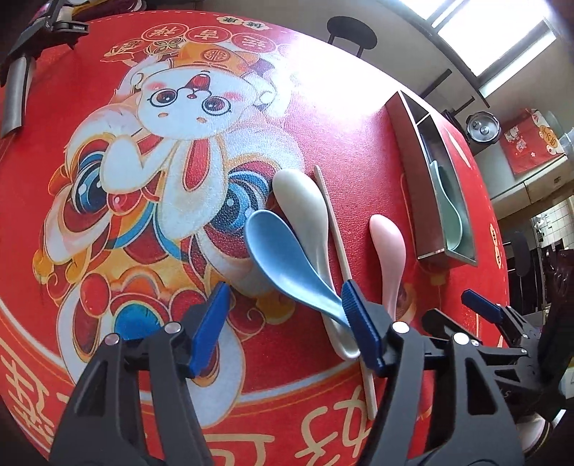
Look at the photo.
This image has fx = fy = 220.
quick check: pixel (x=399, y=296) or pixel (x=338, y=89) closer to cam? The closer one is pixel (x=399, y=296).
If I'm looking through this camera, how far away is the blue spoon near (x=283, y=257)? I'd estimate 13.6 cm.
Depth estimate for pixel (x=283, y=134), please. Pixel (x=283, y=134) sits about 19.0 cm away.
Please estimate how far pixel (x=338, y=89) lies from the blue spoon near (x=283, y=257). Looks like 26.4 cm.
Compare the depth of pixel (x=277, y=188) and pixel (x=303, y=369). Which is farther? That would be pixel (x=277, y=188).
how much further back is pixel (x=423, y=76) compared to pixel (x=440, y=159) The gap is 64.8 cm.
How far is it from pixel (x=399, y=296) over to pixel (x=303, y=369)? My estimate is 11.1 cm.
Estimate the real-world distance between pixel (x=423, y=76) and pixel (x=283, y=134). About 141.4 cm.
